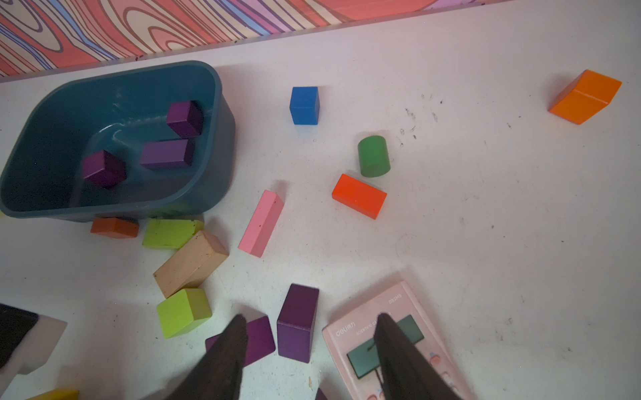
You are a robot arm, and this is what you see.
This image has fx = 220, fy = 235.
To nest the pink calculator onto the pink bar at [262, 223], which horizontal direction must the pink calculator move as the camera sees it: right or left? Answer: Left
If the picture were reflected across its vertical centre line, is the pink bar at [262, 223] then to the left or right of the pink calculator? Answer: Right
